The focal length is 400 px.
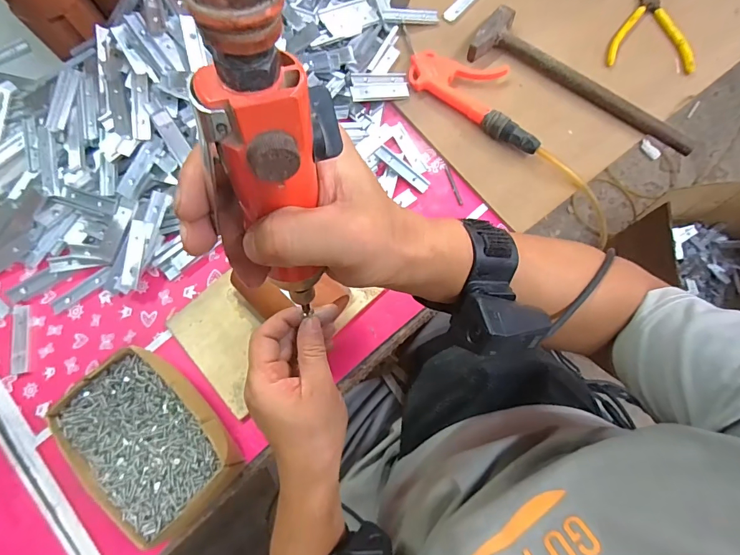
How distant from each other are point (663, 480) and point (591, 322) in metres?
0.11

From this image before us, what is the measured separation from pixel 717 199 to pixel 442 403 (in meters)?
0.84

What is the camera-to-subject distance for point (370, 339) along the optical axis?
0.46 meters

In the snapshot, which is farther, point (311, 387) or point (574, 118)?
point (574, 118)

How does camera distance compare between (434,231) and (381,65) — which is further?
(381,65)

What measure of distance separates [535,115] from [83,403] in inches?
24.27

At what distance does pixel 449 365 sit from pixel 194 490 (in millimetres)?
290

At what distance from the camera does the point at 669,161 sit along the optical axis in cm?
109.8

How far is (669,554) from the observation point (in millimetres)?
206

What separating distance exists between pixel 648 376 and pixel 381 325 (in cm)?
26.5

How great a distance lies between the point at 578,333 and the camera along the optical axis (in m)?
0.32

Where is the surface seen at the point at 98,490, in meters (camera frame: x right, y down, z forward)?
(-0.257, 0.202, 0.396)

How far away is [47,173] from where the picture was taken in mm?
477

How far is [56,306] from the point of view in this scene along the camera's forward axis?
0.49 meters

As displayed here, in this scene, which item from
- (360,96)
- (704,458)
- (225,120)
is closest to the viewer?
(225,120)

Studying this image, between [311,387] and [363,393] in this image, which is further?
[363,393]

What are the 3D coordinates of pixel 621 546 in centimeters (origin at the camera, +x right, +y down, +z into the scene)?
(14.6, 15.5, 22.7)

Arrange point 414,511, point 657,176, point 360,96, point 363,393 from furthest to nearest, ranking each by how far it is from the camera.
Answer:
point 657,176 > point 363,393 > point 360,96 > point 414,511

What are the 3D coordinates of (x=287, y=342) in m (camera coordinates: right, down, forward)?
(-0.070, 0.055, 0.345)

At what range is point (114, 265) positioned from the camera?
483mm

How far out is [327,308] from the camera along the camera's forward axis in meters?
0.36

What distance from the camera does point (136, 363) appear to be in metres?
0.43

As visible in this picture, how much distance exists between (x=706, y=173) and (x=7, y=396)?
1551mm
